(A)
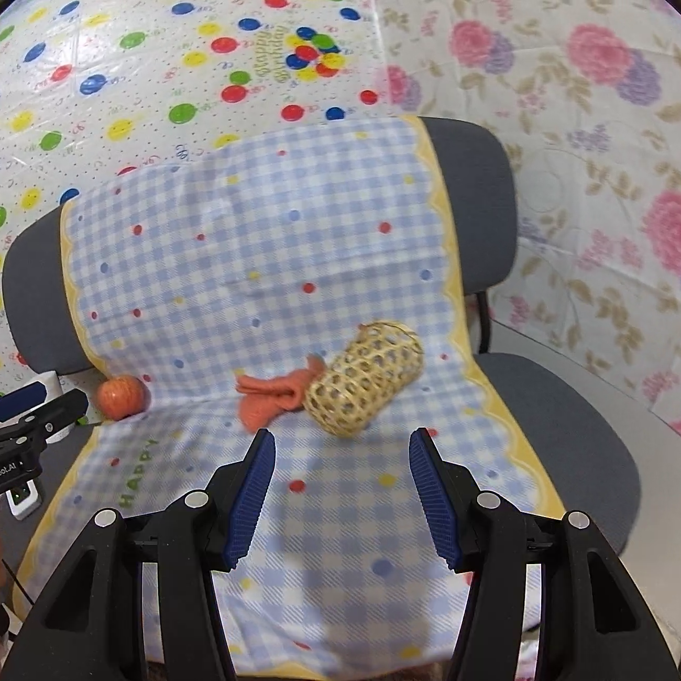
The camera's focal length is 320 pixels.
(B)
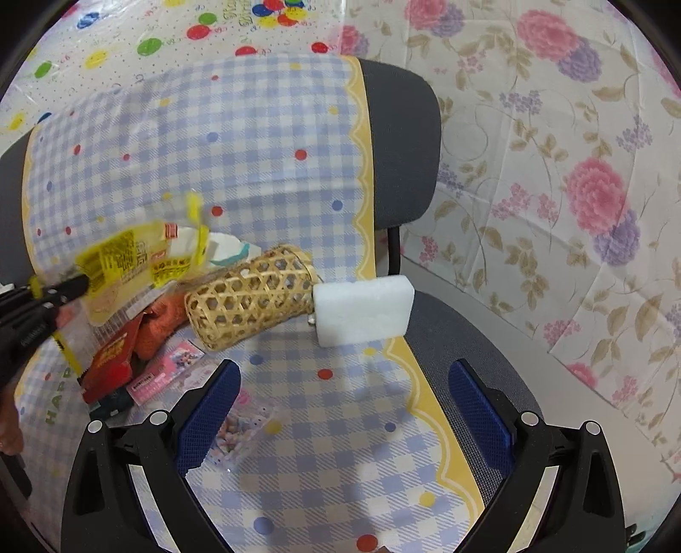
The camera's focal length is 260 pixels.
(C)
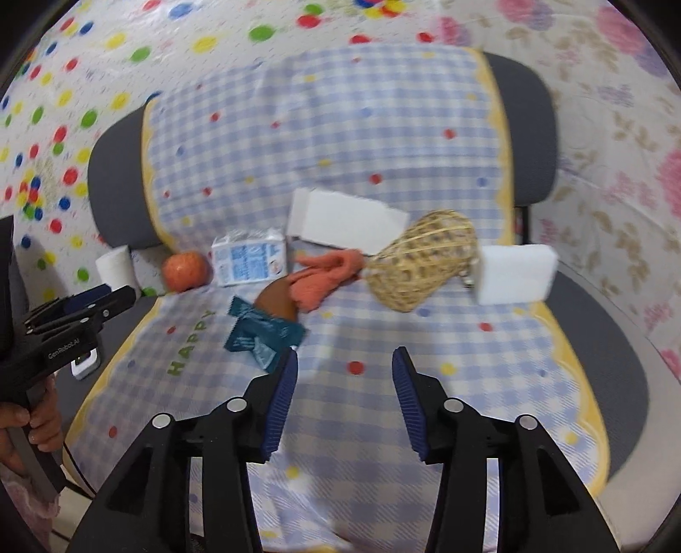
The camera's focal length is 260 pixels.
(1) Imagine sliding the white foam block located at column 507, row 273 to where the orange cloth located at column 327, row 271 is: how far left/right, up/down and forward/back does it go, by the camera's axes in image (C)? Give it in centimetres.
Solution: left by 20.1, then up by 0.3, then forward by 4.3
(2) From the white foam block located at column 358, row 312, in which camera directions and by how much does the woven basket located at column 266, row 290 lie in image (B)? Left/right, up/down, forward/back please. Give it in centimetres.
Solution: left by 9.2, then up by 2.1, then back by 1.0
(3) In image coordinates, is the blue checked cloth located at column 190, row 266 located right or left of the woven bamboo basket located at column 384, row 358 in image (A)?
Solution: left
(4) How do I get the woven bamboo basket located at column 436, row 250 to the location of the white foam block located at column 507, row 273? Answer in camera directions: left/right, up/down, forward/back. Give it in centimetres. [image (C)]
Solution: right by 8.4, then down by 2.4, then back by 1.5
